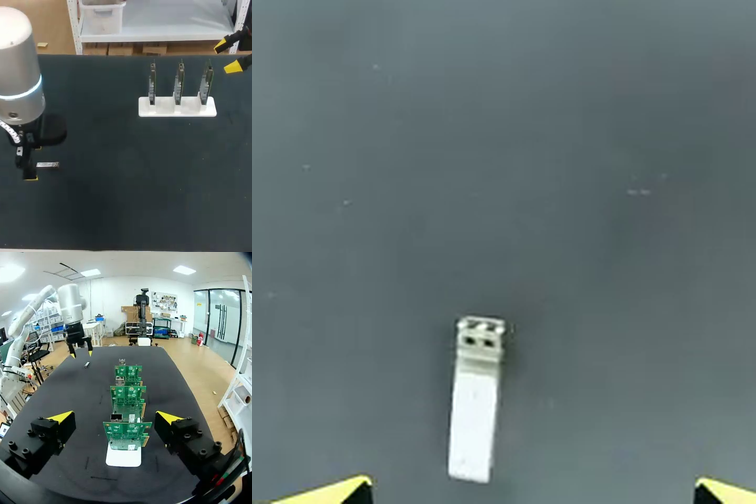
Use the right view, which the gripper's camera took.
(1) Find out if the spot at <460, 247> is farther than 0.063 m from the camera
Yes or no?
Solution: yes
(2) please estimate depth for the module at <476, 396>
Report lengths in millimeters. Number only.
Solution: 141
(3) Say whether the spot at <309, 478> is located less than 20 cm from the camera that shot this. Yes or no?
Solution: yes
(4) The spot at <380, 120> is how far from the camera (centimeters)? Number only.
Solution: 16.2
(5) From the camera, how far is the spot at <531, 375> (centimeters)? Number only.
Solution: 14.7
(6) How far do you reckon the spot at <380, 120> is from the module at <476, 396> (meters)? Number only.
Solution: 0.109
